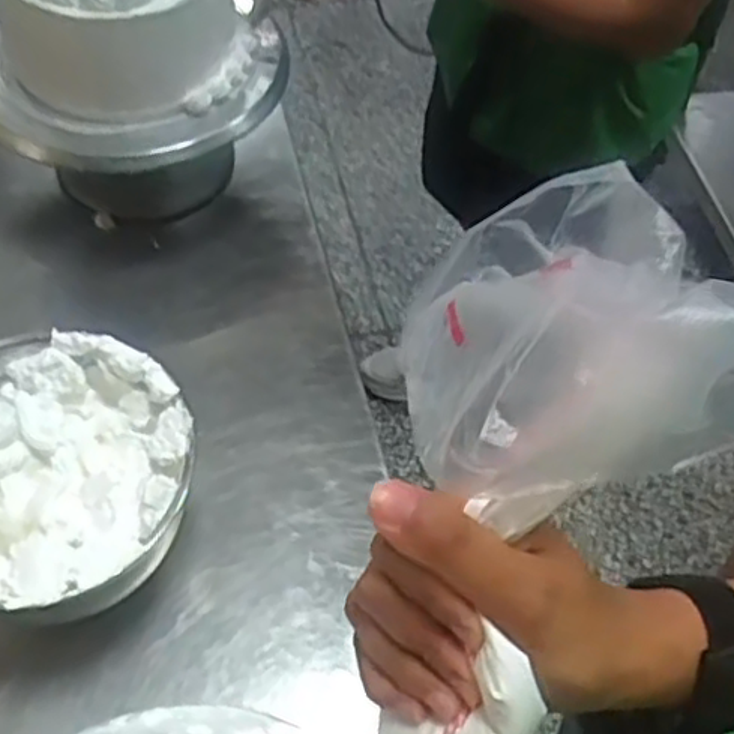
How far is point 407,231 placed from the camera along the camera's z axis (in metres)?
1.853

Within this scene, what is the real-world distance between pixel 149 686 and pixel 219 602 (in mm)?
75

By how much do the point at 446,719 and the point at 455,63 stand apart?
0.864 metres

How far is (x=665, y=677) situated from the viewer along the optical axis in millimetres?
329

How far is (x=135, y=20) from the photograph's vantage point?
2.284ft

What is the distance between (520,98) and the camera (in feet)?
3.207

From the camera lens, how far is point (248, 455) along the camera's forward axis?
2.452 feet

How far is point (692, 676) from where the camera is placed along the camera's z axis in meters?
0.333

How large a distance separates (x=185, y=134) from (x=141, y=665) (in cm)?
43.3

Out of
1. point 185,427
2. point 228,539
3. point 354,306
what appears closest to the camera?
point 185,427

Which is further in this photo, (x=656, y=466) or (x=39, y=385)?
(x=39, y=385)

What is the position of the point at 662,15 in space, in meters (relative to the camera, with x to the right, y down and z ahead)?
(0.266, -0.316, 0.808)

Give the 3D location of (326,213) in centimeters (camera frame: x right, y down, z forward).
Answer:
(-8.3, -31.5, 186.7)

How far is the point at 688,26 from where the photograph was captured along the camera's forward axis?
82.8 cm

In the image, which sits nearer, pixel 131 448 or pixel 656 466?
pixel 656 466

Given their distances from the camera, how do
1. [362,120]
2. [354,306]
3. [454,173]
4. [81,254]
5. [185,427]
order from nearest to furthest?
[185,427]
[81,254]
[454,173]
[354,306]
[362,120]

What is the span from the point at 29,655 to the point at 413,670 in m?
0.431

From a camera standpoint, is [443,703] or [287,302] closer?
[443,703]

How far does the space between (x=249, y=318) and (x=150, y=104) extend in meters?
0.208

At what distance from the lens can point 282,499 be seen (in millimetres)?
737

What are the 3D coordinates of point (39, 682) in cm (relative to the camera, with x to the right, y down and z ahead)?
(-23.0, 22.1, 64.6)

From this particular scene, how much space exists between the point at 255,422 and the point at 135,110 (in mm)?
279

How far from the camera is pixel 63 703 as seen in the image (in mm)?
641
